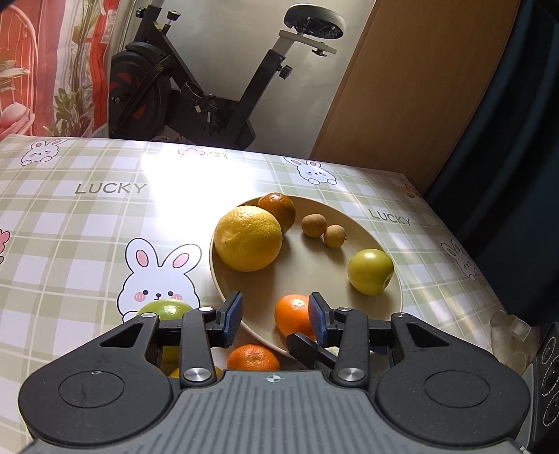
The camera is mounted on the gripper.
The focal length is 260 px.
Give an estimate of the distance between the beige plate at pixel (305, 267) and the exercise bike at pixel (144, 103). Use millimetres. The real-world distance between the beige plate at pixel (305, 267) and the exercise bike at pixel (144, 103) is approximately 1058 millimetres.
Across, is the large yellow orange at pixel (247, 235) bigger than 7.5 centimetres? no
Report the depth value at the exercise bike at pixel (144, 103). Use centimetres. Looking through the camera, the exercise bike at pixel (144, 103) is about 91.2 centimetres away.
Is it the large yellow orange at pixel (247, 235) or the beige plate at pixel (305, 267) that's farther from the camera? Of the large yellow orange at pixel (247, 235) and the beige plate at pixel (305, 267), the camera is farther from the beige plate.
